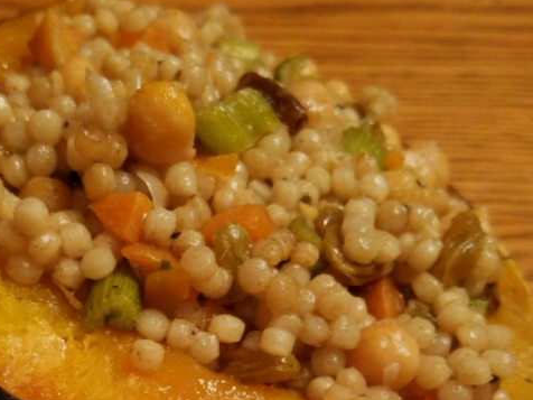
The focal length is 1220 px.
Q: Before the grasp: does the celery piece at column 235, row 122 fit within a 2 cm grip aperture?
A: yes
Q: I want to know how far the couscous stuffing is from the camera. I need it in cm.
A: 17.6
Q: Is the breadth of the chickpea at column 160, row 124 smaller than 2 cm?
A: yes
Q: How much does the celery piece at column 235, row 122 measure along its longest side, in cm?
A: 1.2
